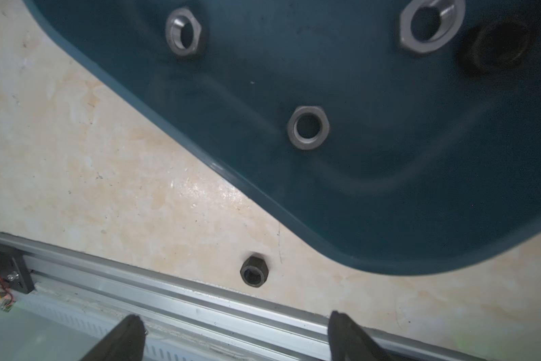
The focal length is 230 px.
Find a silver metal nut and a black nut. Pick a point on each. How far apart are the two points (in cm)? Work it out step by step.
Silver metal nut: pixel (181, 18), depth ~ 14.0 cm
Black nut: pixel (253, 271), depth ~ 19.8 cm
Gap in the image plane ~ 17.2 cm
Depth gap = 19.8 - 14.0 = 5.8 cm
Straight-line distance = sqrt(gap in the image plane**2 + depth gap**2) = sqrt(17.2**2 + 5.8**2) = 18.2 cm
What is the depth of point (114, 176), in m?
0.220
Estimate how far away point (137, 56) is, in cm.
13.4
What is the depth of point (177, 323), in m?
0.267
